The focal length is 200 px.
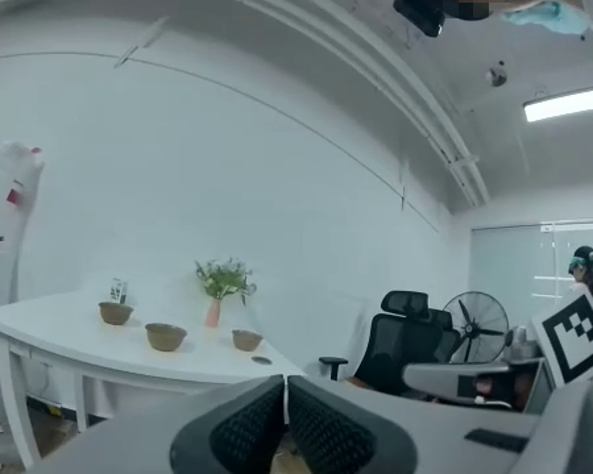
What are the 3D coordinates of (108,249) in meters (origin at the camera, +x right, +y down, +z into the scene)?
(-0.892, 0.020, 0.729)

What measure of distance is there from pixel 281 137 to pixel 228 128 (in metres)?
0.353

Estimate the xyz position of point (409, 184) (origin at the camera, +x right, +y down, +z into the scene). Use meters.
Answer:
(1.216, -0.596, 2.048)

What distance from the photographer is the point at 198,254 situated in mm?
939

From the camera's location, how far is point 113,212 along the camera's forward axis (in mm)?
770

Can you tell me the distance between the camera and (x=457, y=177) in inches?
81.14

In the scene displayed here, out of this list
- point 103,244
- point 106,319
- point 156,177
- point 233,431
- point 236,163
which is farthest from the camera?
point 236,163

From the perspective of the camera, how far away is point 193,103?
42.01 inches

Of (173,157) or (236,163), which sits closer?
(173,157)

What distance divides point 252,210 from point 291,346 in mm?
859

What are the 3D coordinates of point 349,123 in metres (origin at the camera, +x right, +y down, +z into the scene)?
(0.482, -1.044, 1.725)

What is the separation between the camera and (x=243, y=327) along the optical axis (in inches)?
37.74

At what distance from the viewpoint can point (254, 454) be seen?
0.055m

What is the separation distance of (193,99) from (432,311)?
243.5 cm

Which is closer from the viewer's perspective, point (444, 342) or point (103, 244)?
point (103, 244)

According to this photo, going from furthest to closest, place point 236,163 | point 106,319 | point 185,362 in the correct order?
point 236,163 → point 106,319 → point 185,362

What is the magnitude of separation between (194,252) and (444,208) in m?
3.061

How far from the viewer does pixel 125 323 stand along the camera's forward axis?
0.482m

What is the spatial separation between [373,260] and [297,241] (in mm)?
712

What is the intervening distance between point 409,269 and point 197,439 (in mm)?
2114

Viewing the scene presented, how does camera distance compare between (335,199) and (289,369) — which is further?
(335,199)

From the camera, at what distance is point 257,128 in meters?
1.246

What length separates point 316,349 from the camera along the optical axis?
1171 mm
